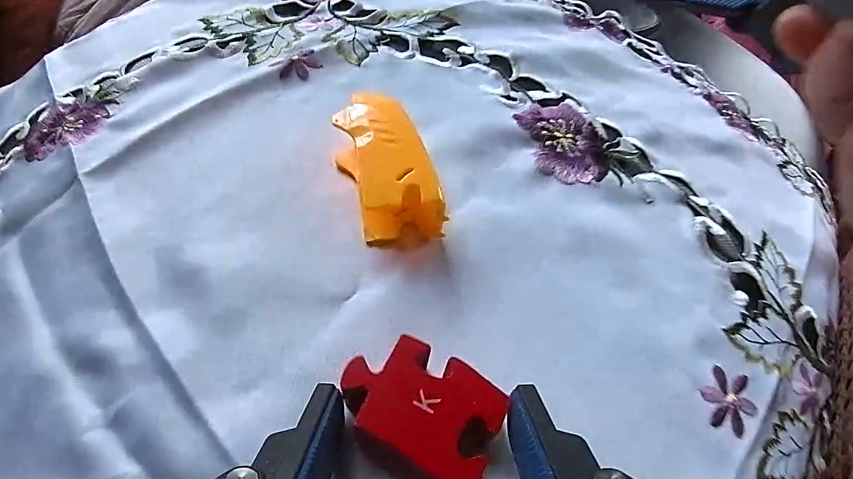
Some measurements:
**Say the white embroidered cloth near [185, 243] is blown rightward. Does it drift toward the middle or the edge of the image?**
The middle.

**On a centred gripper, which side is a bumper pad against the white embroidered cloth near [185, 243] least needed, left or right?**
Right.

